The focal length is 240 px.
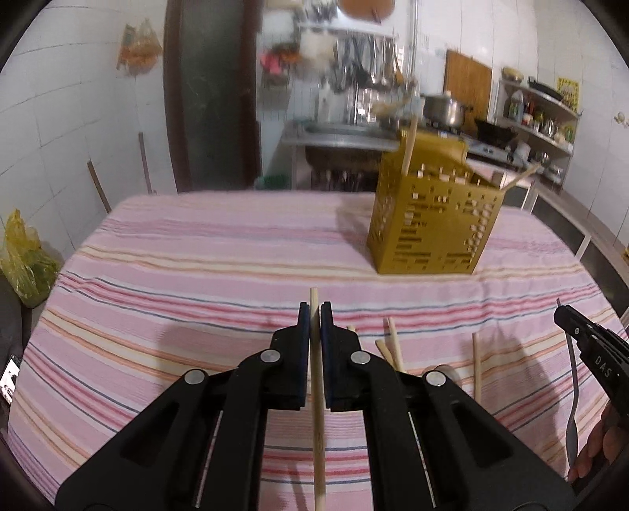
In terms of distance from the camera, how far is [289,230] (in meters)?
0.348

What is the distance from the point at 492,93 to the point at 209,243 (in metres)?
2.095

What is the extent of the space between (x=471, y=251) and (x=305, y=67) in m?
1.366

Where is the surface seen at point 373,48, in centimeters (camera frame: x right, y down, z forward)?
(34.5, -117.9, 101.7)

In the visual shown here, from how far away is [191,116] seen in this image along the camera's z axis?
1264 mm

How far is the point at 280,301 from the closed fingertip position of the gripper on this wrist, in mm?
123

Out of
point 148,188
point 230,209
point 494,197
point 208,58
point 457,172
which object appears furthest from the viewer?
point 148,188

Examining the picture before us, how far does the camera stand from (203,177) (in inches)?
60.76

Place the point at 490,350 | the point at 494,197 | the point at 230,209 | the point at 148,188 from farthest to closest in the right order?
the point at 148,188, the point at 230,209, the point at 494,197, the point at 490,350

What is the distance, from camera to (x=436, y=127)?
1.048 meters

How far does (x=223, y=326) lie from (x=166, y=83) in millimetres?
1688

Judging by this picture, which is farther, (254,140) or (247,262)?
(254,140)

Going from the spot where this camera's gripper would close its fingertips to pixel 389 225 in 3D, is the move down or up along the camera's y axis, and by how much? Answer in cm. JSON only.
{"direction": "up", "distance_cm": 6.3}

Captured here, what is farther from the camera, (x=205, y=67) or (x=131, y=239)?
(x=205, y=67)

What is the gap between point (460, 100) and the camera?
3.979 feet

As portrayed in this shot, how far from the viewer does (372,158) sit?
1.027 meters

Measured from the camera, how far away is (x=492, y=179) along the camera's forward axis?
3.541 ft

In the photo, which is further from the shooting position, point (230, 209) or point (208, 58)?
point (208, 58)

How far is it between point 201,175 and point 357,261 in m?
1.592

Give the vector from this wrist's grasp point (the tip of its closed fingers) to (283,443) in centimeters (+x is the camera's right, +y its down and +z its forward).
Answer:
(-2.2, 10.6, 0.5)

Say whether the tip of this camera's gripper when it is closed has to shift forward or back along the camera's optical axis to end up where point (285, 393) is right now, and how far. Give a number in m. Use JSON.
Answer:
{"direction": "back", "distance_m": 0.070}

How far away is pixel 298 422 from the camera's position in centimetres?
15.0

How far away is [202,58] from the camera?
1.027 m

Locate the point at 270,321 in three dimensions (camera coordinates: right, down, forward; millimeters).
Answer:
(-42, 68, 226)

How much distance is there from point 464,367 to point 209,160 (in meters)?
1.714

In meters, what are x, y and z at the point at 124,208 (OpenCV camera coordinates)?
(-0.387, -0.086, 0.381)

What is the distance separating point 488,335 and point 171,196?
0.565 metres
